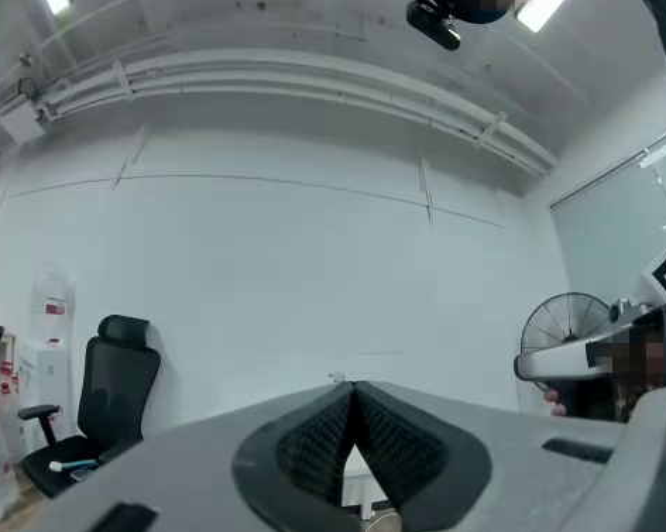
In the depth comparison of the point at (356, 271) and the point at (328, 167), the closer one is the point at (356, 271).
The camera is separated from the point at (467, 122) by 1.40 meters.
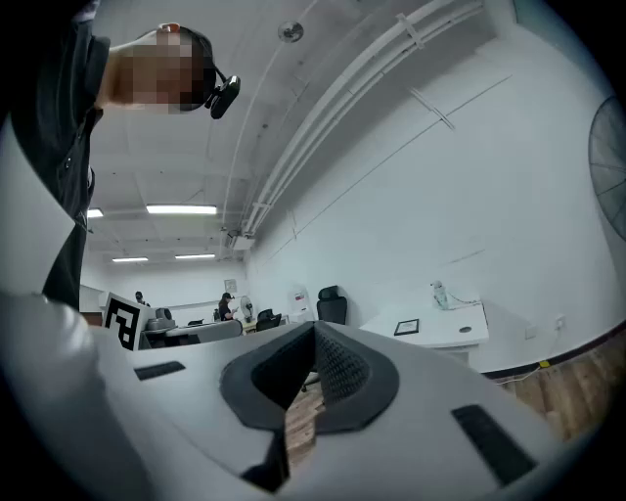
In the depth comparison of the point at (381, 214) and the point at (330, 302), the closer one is the point at (381, 214).
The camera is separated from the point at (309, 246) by 2.40 meters.
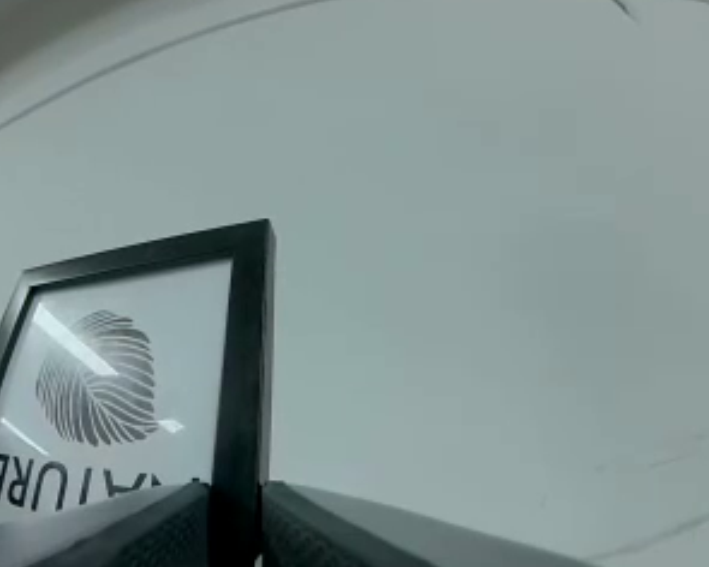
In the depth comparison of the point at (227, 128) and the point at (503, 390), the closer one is the point at (503, 390).
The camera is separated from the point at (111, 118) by 0.69 meters.
